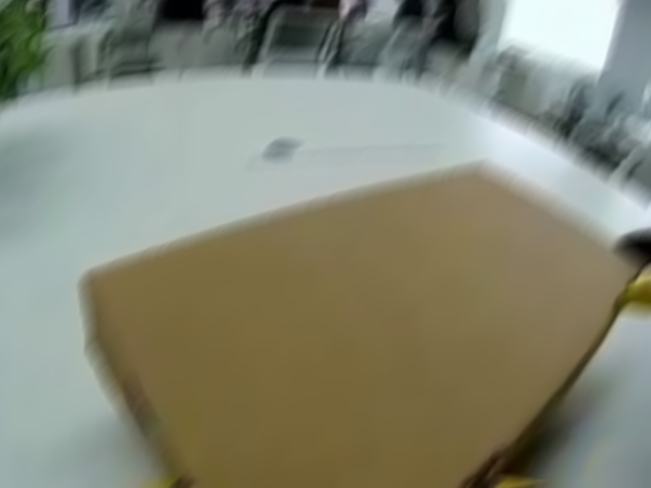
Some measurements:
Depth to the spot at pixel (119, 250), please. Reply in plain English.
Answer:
It's 32.9 centimetres away.
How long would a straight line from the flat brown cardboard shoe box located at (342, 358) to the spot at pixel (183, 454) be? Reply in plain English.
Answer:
Roughly 6.0 centimetres in a straight line.
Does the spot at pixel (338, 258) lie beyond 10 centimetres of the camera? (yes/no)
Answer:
yes
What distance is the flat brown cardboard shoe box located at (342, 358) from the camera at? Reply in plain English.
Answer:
Around 13.6 centimetres.
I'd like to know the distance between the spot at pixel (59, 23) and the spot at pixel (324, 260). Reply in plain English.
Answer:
Close to 552.5 centimetres.
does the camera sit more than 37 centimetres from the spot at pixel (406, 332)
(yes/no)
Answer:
no
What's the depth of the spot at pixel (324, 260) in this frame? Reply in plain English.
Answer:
Its depth is about 17.6 centimetres.
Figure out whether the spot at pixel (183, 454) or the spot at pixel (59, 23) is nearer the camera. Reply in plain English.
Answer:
I'd say the spot at pixel (183, 454).
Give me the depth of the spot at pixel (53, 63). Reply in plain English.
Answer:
That's 229.3 centimetres.
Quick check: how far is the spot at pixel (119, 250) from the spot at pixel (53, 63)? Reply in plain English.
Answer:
Around 289.6 centimetres, point to point.
